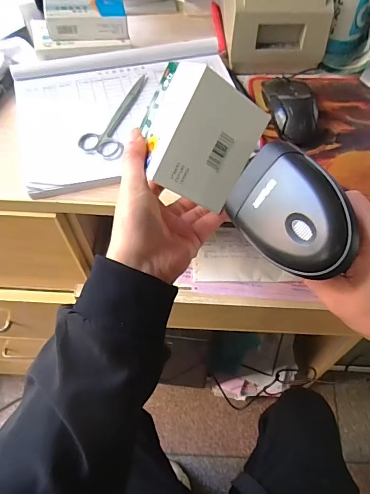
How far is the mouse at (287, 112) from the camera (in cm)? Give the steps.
Opposite edges: (277, 77), (305, 146)
Physical size ≈ 9.5 cm
Apparent size = √((305 - 277)² + (146 - 77)²) = 74 px
Focal length ≈ 370 px
Distance from the camera = focal length · physical size / apparent size = 370 · 9.5 / 74 = 47.5 cm
